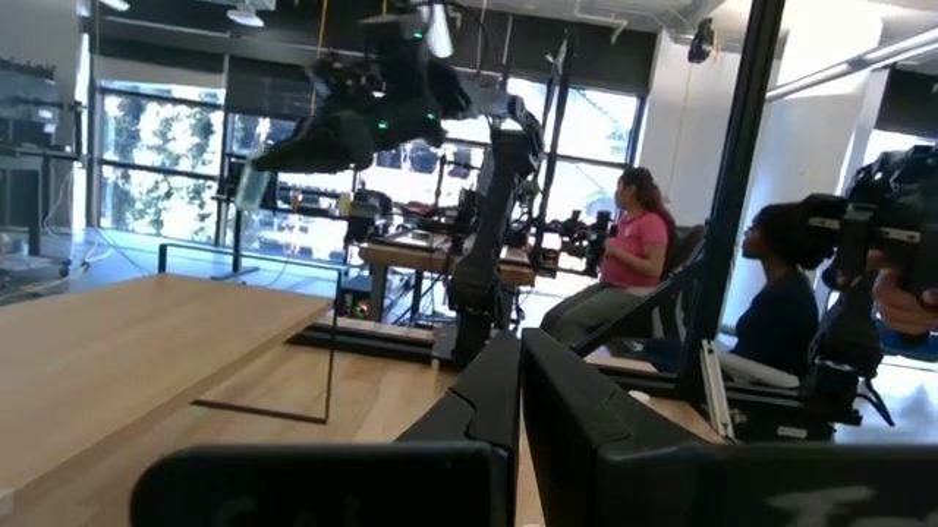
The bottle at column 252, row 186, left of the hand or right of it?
left
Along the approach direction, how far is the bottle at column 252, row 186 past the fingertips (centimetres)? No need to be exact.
approximately 37 centimetres
